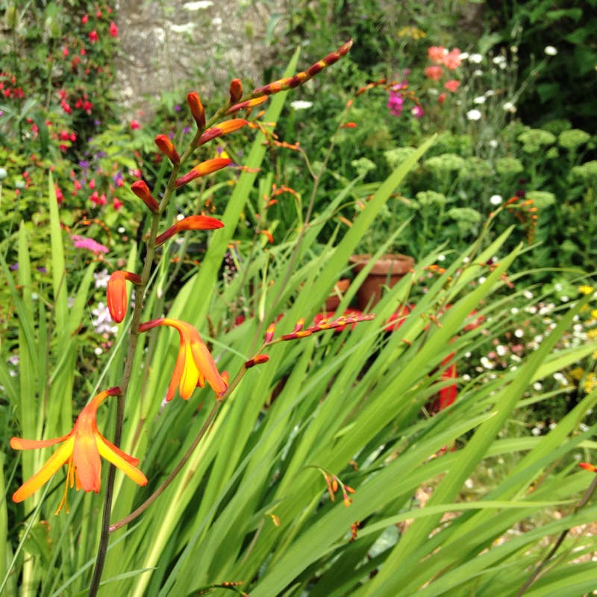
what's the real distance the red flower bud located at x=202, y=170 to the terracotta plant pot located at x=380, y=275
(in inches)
69.0 inches.
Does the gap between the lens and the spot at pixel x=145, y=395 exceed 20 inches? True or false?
True.
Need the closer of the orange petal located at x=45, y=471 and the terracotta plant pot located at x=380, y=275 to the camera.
The orange petal.
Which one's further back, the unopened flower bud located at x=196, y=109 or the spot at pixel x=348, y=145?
The spot at pixel x=348, y=145.
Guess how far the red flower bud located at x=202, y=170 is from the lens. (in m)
0.412 meters.
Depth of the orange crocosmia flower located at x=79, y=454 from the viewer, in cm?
40.2 centimeters.
